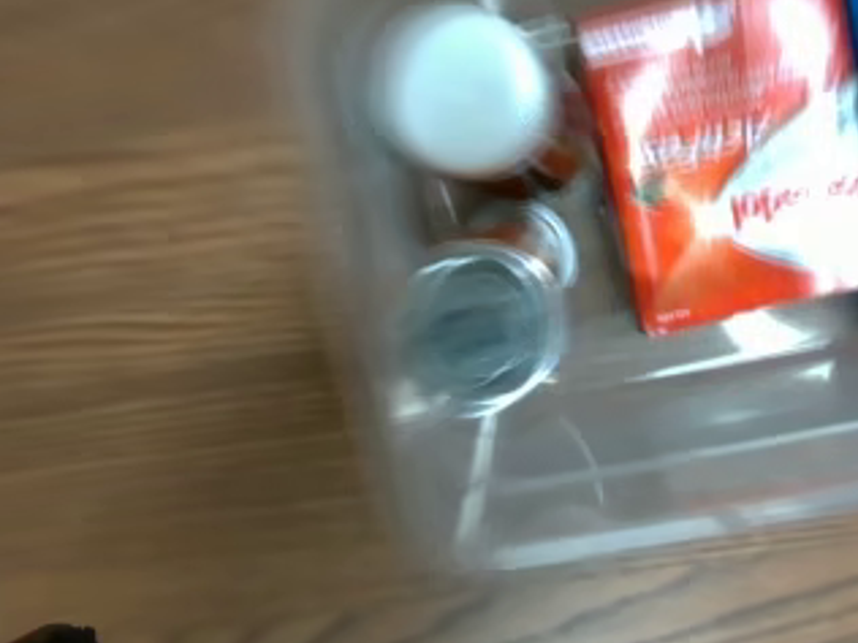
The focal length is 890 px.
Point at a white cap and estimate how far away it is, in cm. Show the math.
Pixel: (465, 96)
Endpoints: (373, 90), (555, 90)
Apparent size = 555 - 373 = 182 px
True size: about 3.2 cm
Distance from the camera = focal length * true size / apparent size = 890 * 3.2 / 182 = 15.6 cm
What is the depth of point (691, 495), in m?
0.29
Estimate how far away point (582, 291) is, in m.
0.28
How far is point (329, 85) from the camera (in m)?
0.26
